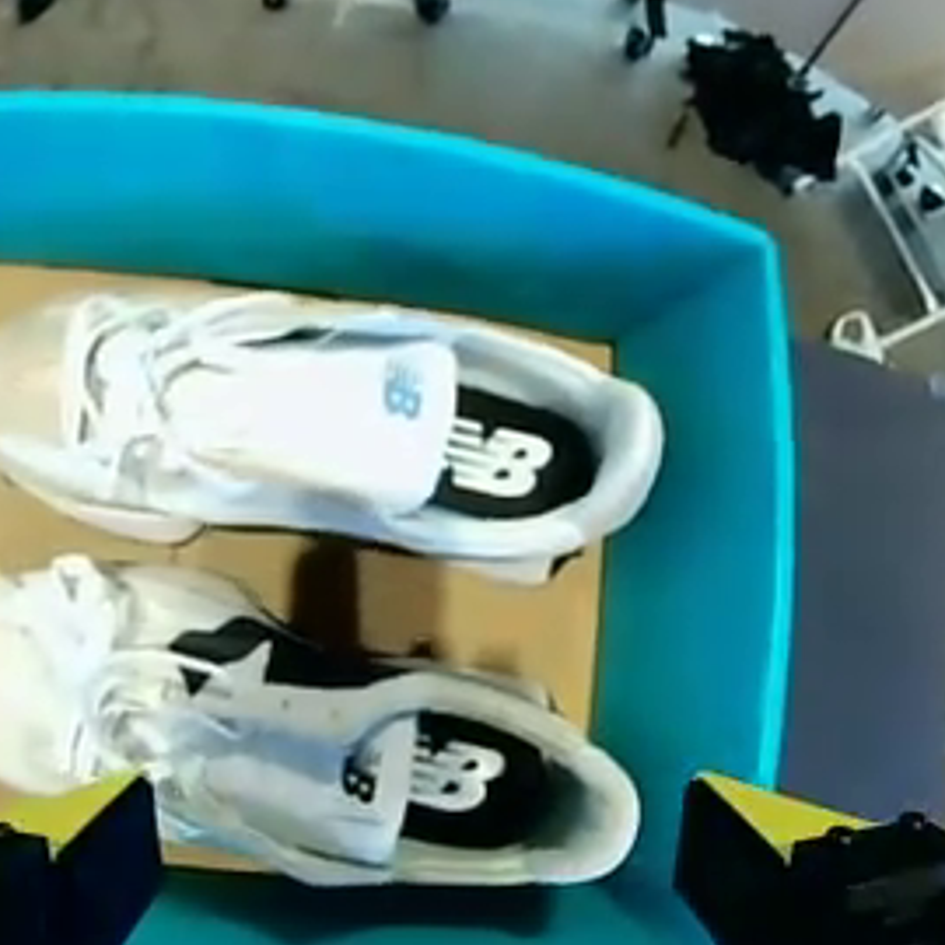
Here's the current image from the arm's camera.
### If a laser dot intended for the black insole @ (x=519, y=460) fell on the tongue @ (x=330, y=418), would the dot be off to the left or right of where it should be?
left

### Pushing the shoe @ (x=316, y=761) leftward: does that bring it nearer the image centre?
no

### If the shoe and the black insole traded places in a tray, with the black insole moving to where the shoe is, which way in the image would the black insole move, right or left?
left

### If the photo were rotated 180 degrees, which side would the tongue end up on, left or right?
right

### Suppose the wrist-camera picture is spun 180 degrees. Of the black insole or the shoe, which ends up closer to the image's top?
the shoe

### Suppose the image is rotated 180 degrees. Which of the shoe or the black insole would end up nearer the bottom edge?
the black insole

